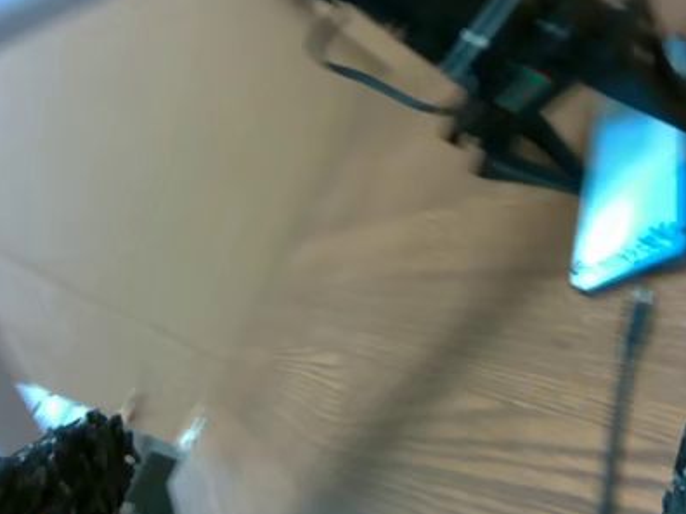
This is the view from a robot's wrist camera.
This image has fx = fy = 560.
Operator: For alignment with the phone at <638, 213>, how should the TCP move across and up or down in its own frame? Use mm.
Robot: To center the phone at <638, 213> on the tool axis, the gripper moves 118 millimetres right and 37 millimetres down.
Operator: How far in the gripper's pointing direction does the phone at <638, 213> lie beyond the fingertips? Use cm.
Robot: Along the gripper's pointing direction, the phone at <638, 213> lies ahead of the fingertips by 19.9 centimetres.
